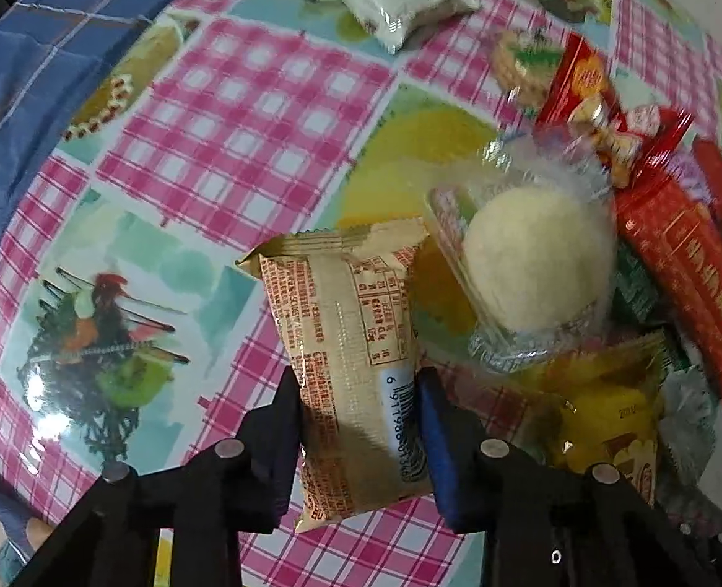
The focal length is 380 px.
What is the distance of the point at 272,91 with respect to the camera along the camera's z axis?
0.566 feet

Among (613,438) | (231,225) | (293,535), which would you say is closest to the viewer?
(613,438)

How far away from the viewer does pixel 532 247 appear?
4.54 inches

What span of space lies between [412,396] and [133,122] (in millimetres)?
195

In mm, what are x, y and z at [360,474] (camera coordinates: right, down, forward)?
(0, 52, 100)

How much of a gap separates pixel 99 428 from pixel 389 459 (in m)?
0.132

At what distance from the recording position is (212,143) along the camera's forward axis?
16.6cm

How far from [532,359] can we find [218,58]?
0.216 m

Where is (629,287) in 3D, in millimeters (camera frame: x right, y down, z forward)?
(119, -2, 138)

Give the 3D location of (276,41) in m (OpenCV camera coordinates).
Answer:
(-0.048, -0.143, 0.178)

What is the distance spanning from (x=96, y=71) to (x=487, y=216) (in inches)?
9.85

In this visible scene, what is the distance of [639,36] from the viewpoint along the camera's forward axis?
7.80 inches

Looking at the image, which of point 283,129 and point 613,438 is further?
point 283,129

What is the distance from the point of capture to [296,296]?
10.6 centimetres

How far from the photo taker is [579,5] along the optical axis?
0.652ft

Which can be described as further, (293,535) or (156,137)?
(156,137)

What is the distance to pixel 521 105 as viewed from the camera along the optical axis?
0.585ft

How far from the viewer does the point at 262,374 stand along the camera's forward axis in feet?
0.487

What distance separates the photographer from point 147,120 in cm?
16.7

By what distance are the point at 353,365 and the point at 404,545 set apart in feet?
0.308

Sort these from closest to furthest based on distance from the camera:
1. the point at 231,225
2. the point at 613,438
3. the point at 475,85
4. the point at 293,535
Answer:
the point at 613,438 → the point at 293,535 → the point at 231,225 → the point at 475,85

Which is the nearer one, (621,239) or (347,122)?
(621,239)

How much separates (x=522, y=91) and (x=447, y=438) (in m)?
0.181
